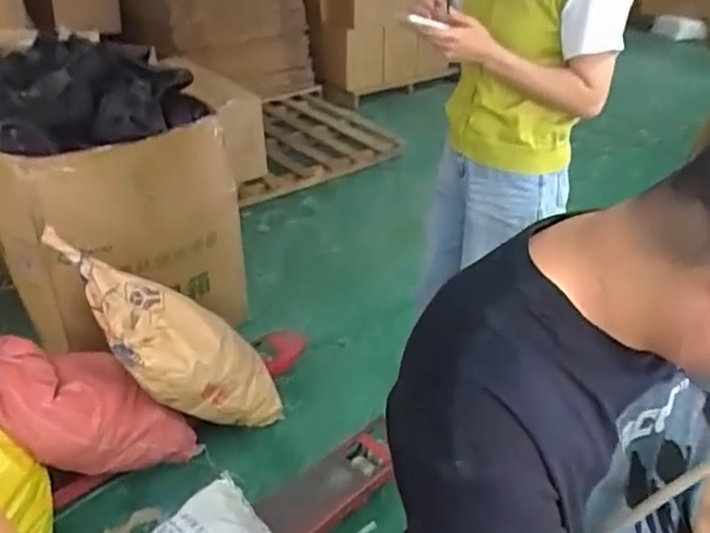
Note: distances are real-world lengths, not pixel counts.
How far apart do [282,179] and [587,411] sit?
2197 millimetres

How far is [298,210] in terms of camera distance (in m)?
2.701

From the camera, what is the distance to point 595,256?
1.961 ft

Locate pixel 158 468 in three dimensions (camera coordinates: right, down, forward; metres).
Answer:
(-0.525, 0.543, 1.716)

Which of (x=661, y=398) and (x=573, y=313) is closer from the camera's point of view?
(x=573, y=313)

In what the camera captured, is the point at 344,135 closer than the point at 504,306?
No

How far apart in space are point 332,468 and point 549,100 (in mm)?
1090

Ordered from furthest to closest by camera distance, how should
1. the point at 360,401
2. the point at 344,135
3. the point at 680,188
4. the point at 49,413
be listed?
the point at 344,135, the point at 360,401, the point at 49,413, the point at 680,188

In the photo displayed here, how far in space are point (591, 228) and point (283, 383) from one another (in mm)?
1544

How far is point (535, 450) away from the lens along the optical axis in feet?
1.877

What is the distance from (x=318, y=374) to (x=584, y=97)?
1231 mm

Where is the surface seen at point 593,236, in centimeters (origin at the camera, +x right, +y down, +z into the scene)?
(23.7, -3.0, 61.4)

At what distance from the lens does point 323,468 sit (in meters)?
1.741

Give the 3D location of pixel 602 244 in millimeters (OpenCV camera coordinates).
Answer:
(240, -22, 601)

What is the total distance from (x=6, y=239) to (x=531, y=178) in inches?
50.63

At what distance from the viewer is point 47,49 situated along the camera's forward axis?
2013 mm

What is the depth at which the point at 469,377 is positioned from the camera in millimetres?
572

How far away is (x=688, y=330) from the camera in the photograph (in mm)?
563

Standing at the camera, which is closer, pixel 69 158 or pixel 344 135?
pixel 69 158

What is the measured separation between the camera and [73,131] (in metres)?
1.535

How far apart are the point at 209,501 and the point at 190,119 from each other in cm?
94.7

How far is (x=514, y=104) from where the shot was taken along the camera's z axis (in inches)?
48.34

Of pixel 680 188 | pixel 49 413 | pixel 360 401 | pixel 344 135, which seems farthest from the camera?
pixel 344 135
